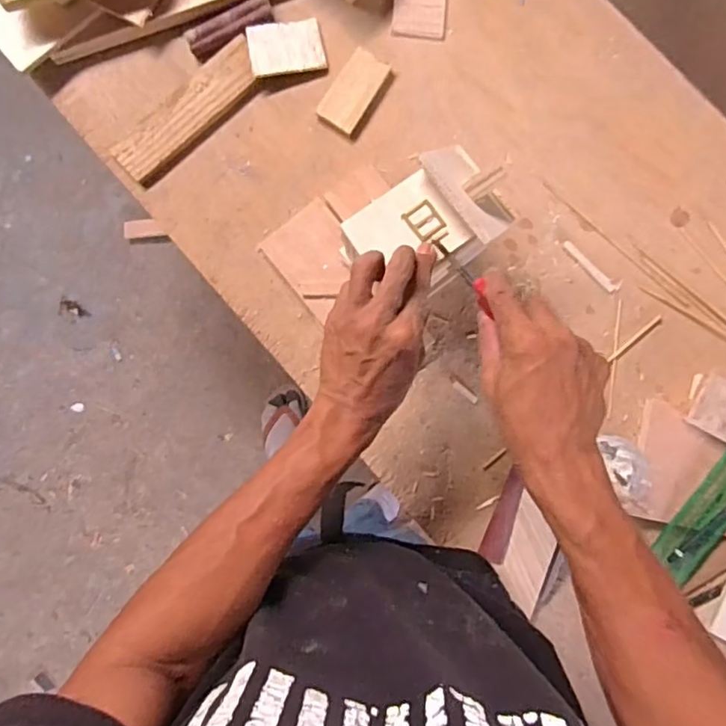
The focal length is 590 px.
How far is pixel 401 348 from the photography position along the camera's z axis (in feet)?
1.411

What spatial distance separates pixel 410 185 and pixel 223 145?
264 millimetres

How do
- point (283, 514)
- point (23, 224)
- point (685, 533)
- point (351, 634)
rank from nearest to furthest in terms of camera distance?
point (351, 634)
point (283, 514)
point (685, 533)
point (23, 224)

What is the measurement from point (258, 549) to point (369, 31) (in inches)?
21.59

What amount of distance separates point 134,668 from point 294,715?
0.128 m

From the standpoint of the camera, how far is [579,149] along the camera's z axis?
621 millimetres

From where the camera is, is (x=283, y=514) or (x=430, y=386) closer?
(x=283, y=514)

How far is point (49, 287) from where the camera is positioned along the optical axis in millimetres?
1394

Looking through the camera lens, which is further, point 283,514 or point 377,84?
point 377,84

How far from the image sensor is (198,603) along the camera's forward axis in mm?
388

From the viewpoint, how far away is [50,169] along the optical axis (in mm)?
1402

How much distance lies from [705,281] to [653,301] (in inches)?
2.24

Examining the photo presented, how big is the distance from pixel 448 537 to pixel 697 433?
0.268 m

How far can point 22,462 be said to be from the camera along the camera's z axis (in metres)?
1.410

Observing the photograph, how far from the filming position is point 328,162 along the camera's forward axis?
0.628 metres

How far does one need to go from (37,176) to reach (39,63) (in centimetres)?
91.8

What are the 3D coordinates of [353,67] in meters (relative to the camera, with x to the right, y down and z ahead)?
(-0.011, -0.323, 0.624)

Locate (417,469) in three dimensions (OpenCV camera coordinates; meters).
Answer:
(0.057, 0.111, 0.624)

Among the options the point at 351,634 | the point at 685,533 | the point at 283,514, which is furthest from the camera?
the point at 685,533

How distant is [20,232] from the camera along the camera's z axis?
1.393 meters

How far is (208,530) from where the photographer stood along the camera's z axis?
41.5 centimetres

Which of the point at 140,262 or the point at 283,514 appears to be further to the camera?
the point at 140,262

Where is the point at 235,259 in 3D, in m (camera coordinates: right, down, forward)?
(-0.139, -0.113, 0.632)
